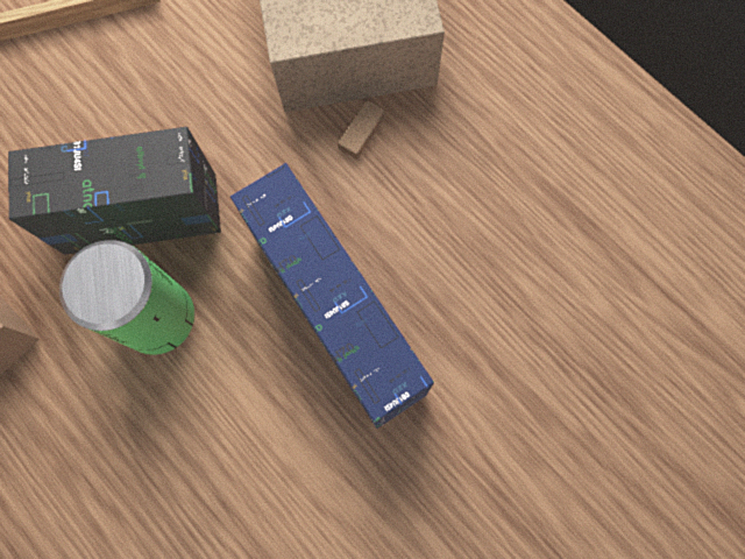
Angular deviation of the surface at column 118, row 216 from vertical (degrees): 0
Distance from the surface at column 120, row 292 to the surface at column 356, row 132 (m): 0.262
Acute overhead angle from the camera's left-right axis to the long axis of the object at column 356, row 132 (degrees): 59
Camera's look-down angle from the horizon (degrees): 75
